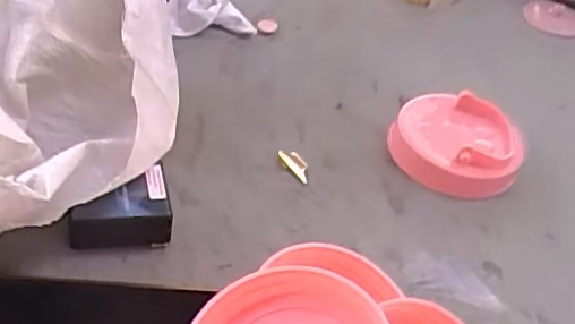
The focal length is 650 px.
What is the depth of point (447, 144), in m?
0.467
